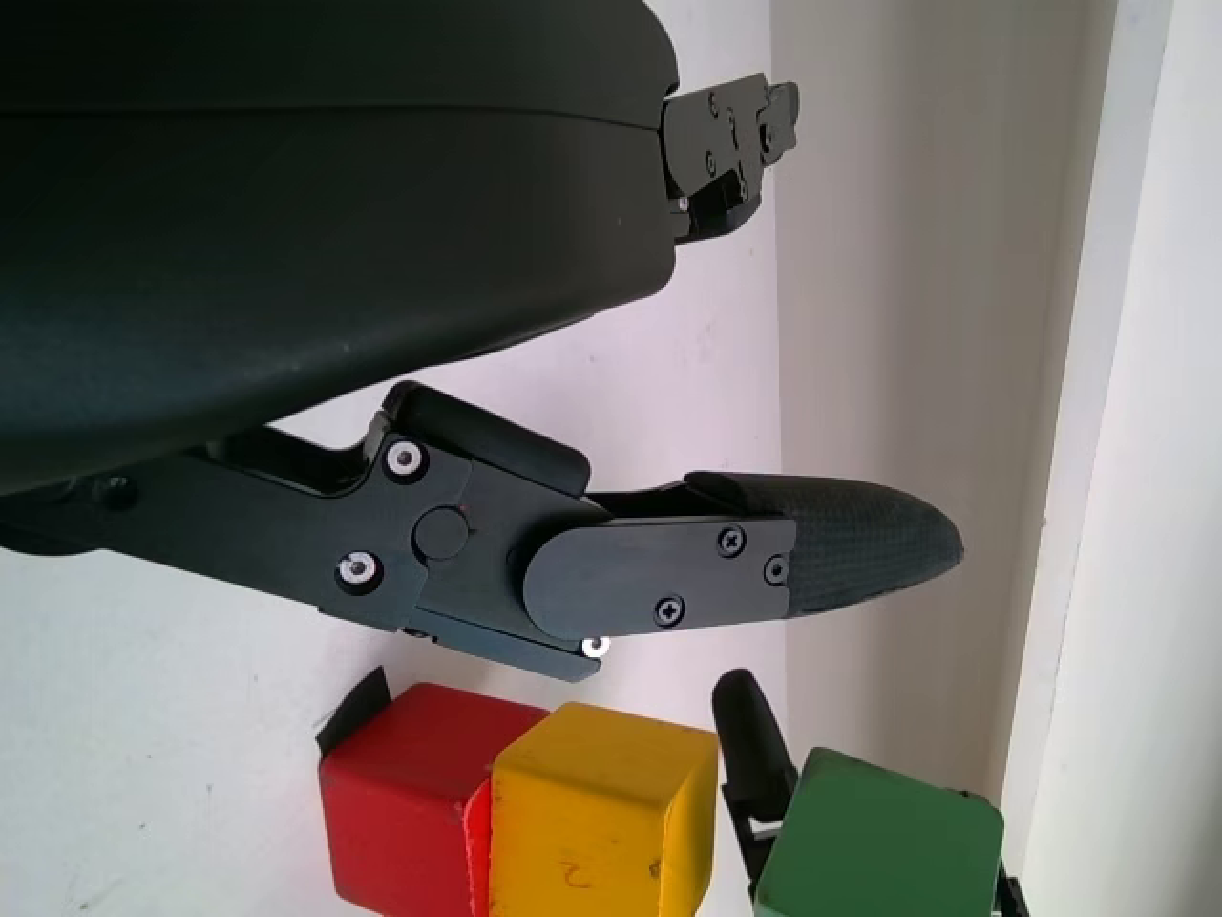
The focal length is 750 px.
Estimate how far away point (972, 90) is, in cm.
44.8
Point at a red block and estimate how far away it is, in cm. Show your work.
Position in the image: (405, 782)
Opposite edges: (322, 769), (490, 820)
Apparent span = √((490 − 322)² + (820 − 769)²) = 176 px
Physical span ≈ 4.7 cm
Distance = focal length × physical span ÷ apparent span = 750 × 4.7 ÷ 176 = 20.0 cm
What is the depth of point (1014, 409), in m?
0.516
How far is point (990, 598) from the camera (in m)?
0.580
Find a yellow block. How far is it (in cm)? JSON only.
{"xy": [604, 793], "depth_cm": 17.9}
